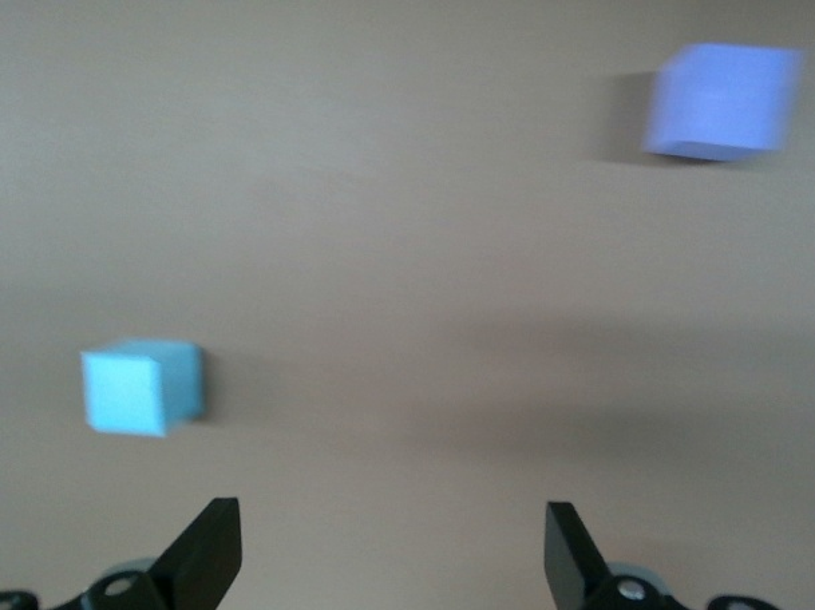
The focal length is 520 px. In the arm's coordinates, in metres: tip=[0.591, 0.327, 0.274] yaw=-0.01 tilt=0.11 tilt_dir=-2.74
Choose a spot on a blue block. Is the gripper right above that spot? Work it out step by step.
Blue block: at (141, 381)
Where the gripper would land: (447, 342)
Offset right in the image: about -0.233 m
Offset up in the image: about -0.019 m
Image right, in the arm's axes = (cos(yaw), sin(yaw)) = (cos(-0.01), sin(-0.01)) = (1.000, -0.010)
Image up, in the arm's axes = (-sin(yaw), cos(yaw)) = (0.010, 1.000)
Move = offset right * image right + offset up * image up = -0.233 * (1.000, -0.010) + (-0.019) * (0.010, 1.000) = (-0.233, -0.017) m
New position = tip + move = (0.591, 0.327) + (-0.233, -0.017) = (0.358, 0.310) m
Length of the move = sqrt((-0.233)^2 + (-0.017)^2) = 0.234 m
Lined up (within 0.02 m)? 0.234 >= 0.02, so no
